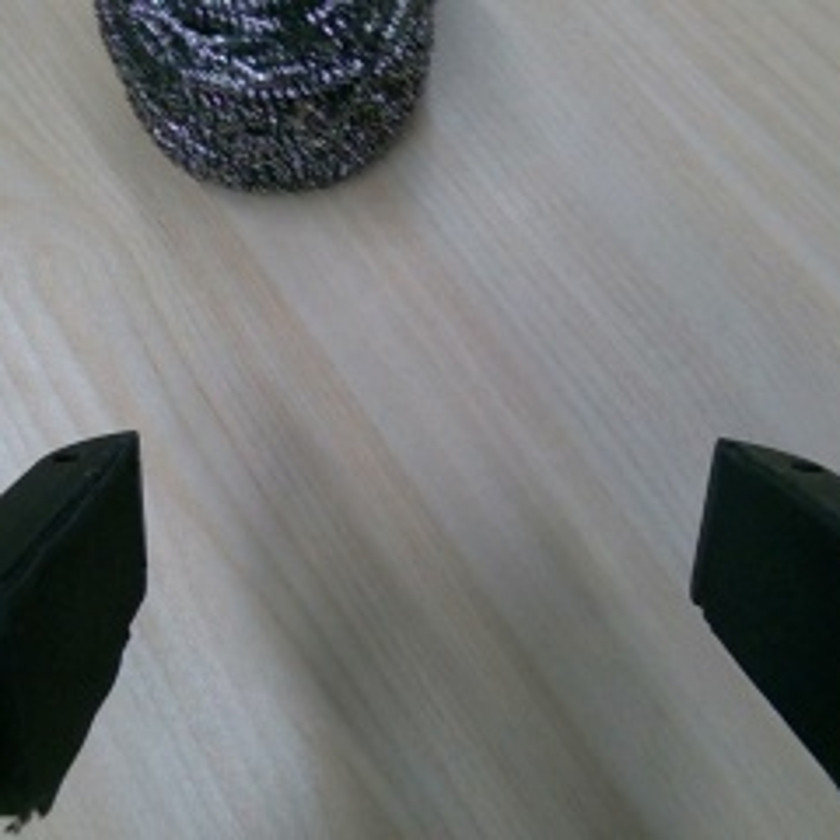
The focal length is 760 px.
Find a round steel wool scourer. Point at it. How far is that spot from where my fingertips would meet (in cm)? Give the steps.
Where the fingertips would meet: at (405, 463), depth ≈ 11.2 cm
Round steel wool scourer: at (271, 82), depth ≈ 11.4 cm
Ahead = object depth − fingertip depth = 11.4 − 11.2 = 0.2 cm
Right of the fingertips ≈ -2.0 cm
Down from the fingertips ≈ -5.7 cm
Distance = √(ahead² + right² + down²) = √(0.2² + (-2.0)² + (-5.7)²) = 6.0 cm
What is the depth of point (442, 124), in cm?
14.8
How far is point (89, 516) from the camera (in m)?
0.079
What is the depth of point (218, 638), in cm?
13.4
